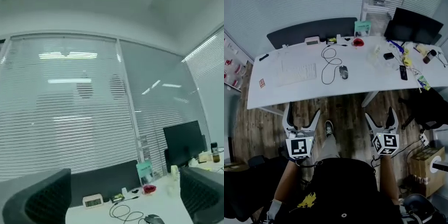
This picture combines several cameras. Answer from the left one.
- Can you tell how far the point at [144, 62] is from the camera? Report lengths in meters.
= 1.358
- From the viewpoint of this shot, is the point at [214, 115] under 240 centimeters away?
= yep
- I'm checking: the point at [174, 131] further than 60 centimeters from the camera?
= yep
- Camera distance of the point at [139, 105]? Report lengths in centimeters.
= 112.5
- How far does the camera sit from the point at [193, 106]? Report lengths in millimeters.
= 1390
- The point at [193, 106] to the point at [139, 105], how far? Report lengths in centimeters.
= 97.1
